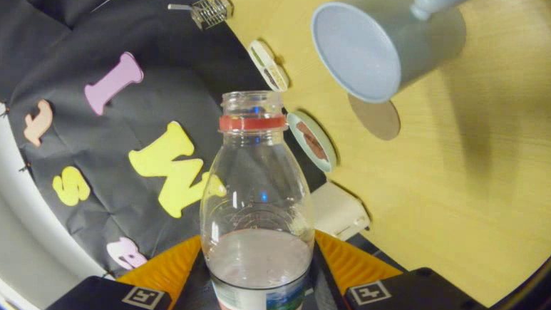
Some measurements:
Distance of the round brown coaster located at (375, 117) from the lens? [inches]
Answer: Approximately 10.8in
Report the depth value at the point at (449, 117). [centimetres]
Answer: Approximately 15.3cm
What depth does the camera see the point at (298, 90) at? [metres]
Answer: Approximately 0.493m
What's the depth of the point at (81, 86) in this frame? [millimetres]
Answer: Approximately 717mm
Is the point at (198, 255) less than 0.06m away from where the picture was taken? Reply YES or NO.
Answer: NO
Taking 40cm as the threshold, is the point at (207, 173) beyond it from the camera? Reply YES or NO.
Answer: YES
